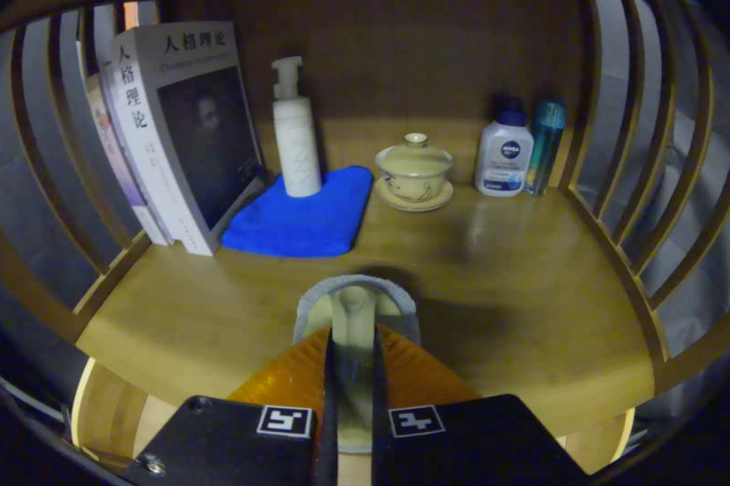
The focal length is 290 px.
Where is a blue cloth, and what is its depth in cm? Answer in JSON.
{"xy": [283, 226], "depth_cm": 27.5}
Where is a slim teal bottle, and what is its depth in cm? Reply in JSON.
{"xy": [550, 109], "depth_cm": 24.8}
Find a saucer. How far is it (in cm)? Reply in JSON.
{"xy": [437, 202], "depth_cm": 30.2}
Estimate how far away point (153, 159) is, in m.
0.21
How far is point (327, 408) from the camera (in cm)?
7.2
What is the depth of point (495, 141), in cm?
27.9
